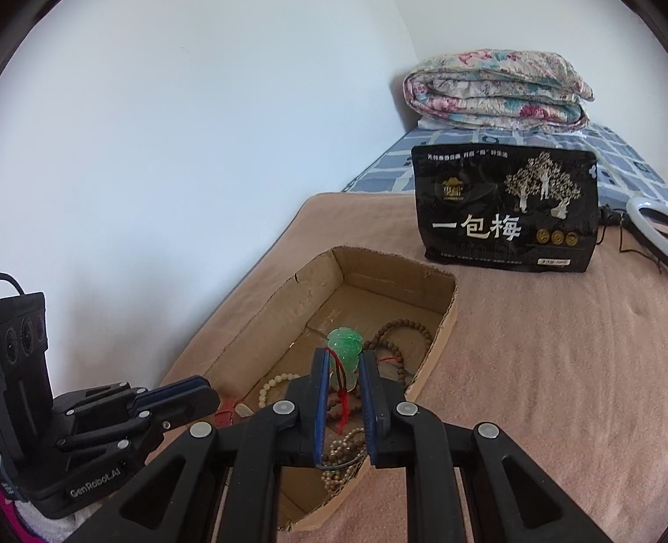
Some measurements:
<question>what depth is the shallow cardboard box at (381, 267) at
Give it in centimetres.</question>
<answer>29.6</answer>
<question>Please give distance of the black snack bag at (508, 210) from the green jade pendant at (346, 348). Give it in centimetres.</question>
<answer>26.4</answer>
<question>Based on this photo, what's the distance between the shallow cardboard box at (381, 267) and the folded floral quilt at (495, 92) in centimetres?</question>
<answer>89.9</answer>
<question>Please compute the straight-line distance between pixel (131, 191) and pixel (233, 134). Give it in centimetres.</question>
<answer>20.5</answer>
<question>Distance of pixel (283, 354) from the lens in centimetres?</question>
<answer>30.0</answer>
